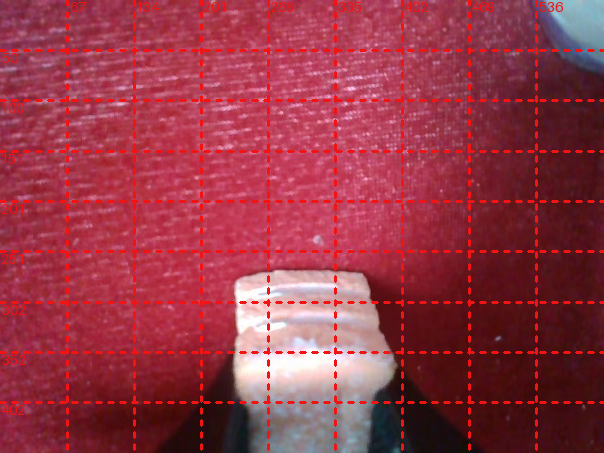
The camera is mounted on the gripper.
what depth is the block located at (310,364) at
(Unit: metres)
0.087

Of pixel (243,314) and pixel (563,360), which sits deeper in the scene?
pixel (563,360)

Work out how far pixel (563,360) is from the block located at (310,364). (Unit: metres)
0.080

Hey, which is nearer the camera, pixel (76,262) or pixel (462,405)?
pixel (76,262)

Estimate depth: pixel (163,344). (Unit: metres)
0.126

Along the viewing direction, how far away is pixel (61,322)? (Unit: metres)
0.122

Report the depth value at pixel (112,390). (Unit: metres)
0.130

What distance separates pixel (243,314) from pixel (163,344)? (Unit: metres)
0.031

